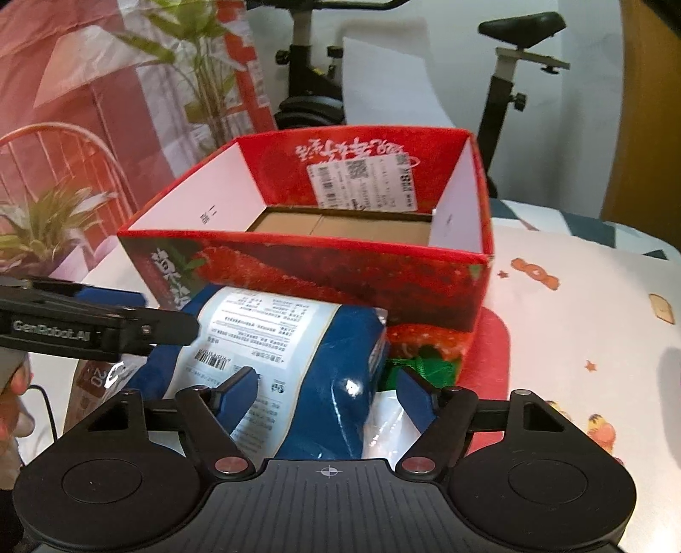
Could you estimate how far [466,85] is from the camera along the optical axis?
2.699 feet

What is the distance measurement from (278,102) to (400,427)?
1.038 m

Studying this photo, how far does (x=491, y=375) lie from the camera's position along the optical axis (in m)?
0.230

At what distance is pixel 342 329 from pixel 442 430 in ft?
0.340

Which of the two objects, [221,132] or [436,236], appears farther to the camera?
[221,132]

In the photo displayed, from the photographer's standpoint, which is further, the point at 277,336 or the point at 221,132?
the point at 221,132

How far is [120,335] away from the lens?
0.408 ft

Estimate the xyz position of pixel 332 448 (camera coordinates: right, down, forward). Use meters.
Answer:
(0.003, 0.068, 0.134)

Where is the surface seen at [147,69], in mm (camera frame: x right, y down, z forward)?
(-358, -458, 440)

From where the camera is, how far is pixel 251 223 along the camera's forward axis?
1.406 ft

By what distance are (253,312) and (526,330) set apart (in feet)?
0.784

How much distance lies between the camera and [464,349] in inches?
7.80

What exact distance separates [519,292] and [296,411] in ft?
0.854

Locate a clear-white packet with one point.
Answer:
[387,417]

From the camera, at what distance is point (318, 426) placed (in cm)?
14.0

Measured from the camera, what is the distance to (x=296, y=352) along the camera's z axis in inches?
6.48

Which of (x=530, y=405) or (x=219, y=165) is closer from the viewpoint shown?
(x=530, y=405)

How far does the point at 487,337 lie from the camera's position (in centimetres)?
25.6
